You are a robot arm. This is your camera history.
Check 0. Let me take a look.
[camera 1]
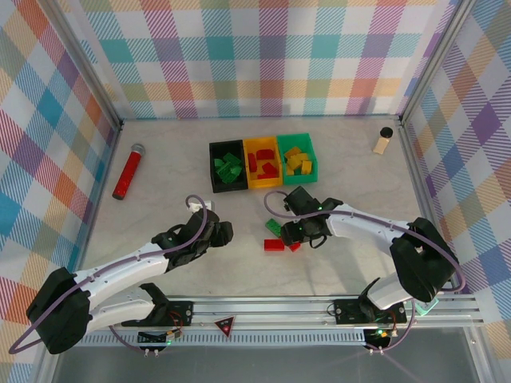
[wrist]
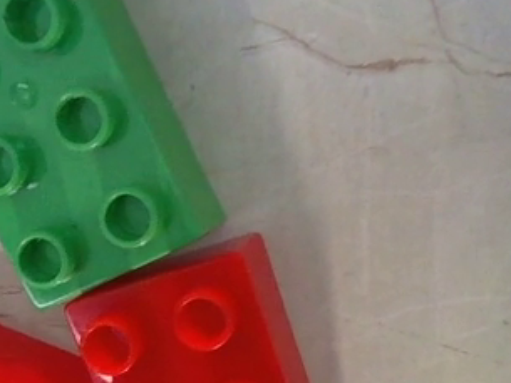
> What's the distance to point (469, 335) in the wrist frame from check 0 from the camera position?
4.5 inches
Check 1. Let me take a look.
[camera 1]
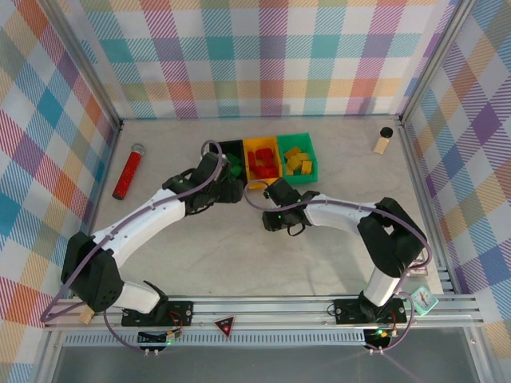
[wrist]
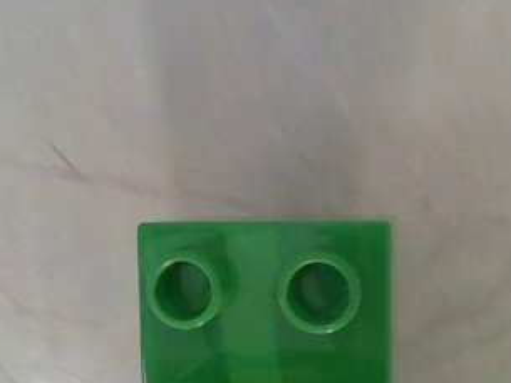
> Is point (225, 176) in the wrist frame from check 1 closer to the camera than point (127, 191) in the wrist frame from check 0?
no
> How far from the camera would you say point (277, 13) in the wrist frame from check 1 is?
4.6 inches
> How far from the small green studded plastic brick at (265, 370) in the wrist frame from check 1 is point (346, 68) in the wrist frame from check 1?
2.3 inches
